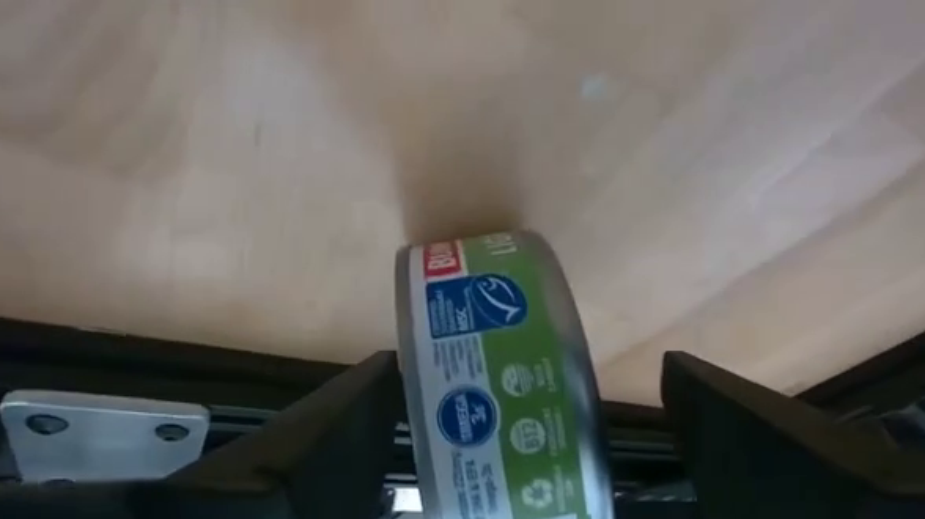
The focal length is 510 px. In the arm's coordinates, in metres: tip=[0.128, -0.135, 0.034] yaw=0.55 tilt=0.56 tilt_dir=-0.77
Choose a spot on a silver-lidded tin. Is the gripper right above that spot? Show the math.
Silver-lidded tin: pixel (501, 384)
Where the gripper would land: (530, 372)
Gap right in the image ≈ -0.008 m
Gap up in the image ≈ 0.013 m, after correcting for the viewing angle (in raw pixels, the point is below the landing spot)
Image right, in the arm's axes = (cos(yaw), sin(yaw)) = (cos(0.55), sin(0.55)) = (0.853, 0.523)
Image up, in the arm's axes = (-sin(yaw), cos(yaw)) = (-0.523, 0.853)
Move = gap right × image right + gap up × image up = -0.008 × (0.853, 0.523) + 0.013 × (-0.523, 0.853) = (-0.014, 0.007) m
New position = tip + move = (0.128, -0.135) + (-0.014, 0.007) = (0.114, -0.128) m
Distance to move = √((-0.014)² + 0.007²) = 0.016 m
Lined up (within 0.02 m)? 0.016 < 0.02, so yes
